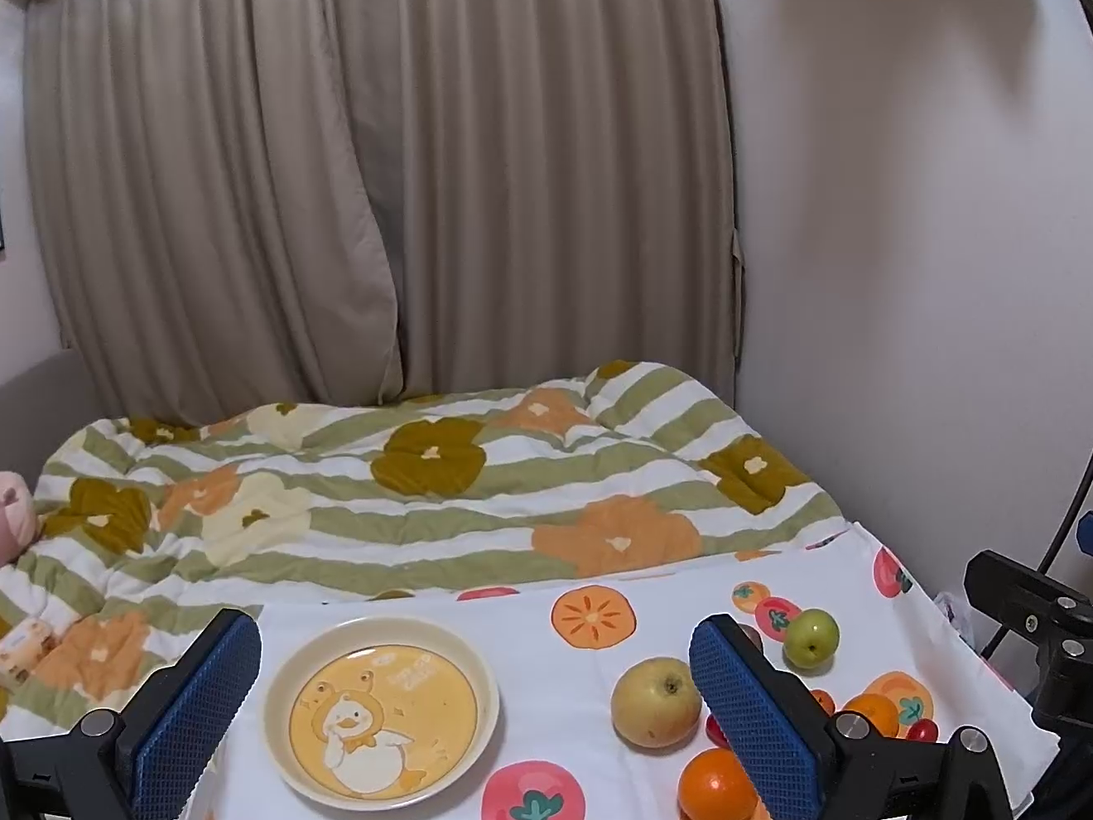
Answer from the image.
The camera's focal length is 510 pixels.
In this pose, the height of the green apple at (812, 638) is 49 mm.
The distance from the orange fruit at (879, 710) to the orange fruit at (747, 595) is 205 mm.
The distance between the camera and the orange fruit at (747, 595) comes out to 463 mm.
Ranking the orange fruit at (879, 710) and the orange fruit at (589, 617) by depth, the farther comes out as the orange fruit at (589, 617).
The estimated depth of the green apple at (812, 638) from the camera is 354 mm.
